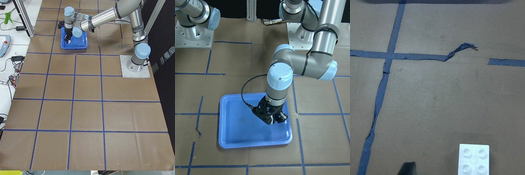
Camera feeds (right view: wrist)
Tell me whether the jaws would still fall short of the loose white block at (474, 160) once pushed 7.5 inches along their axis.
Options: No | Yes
No
